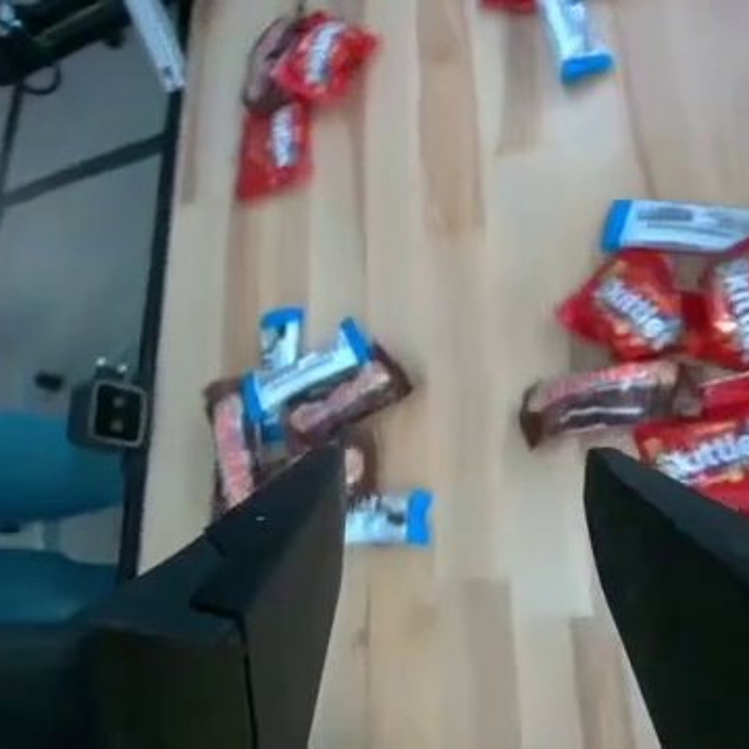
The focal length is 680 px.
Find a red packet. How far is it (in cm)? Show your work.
Location: (623, 311)
Opposite edges: (595, 272), (670, 350)
Span in the image = √((670 − 595)² + (350 − 272)²) = 108 px
Actual span ≈ 6.1 cm
Depth = focal length × actual span ÷ span in the image = 680 × 6.1 ÷ 108 = 38.4 cm
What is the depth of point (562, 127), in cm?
43.0
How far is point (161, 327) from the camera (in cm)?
53.9
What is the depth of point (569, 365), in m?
0.386
